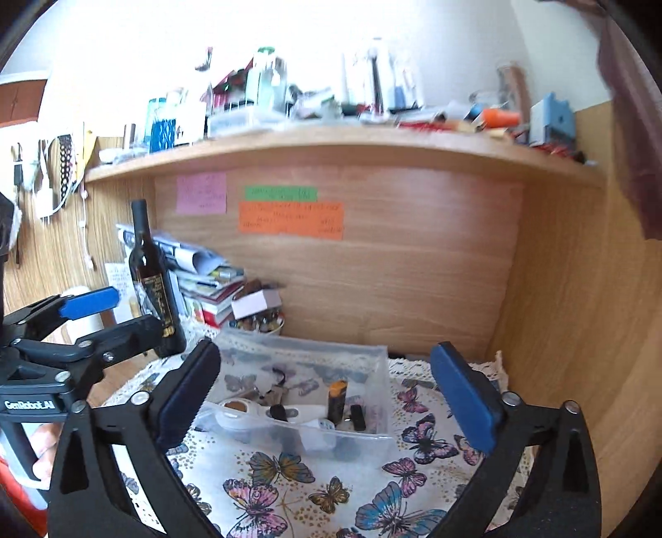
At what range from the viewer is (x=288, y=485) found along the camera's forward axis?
8.20 inches

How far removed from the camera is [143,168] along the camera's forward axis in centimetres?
25.8

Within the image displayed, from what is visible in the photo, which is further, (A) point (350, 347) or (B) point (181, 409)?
(A) point (350, 347)

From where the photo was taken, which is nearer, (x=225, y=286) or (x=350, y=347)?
(x=350, y=347)

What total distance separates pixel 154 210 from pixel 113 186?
14.4cm

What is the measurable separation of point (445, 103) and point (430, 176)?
14.5cm

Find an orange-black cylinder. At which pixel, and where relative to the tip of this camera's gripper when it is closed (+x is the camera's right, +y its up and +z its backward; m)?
(337, 397), offset (0.015, -0.106, -0.141)

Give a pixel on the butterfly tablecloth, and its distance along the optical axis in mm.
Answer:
(315, 488), 206 mm

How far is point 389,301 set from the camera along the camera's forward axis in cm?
45.2

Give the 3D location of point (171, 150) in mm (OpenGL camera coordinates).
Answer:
(-174, 141, -228)

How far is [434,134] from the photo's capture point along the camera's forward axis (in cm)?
16.5

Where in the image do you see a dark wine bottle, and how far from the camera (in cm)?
[155,282], 35.8 cm

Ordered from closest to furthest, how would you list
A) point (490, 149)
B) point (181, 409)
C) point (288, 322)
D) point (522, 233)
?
point (181, 409)
point (490, 149)
point (522, 233)
point (288, 322)

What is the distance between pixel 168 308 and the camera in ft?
1.27

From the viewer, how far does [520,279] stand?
1.079ft

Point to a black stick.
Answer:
(358, 416)

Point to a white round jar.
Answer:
[236,408]

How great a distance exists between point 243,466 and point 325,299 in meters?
0.33

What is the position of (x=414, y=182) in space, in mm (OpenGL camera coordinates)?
(146, 148, -376)

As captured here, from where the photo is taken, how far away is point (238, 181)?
17.73 inches

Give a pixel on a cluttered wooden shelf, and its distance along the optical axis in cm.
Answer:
[331, 145], 20.0 cm

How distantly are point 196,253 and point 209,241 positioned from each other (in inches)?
3.91

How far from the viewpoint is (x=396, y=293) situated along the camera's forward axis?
444mm
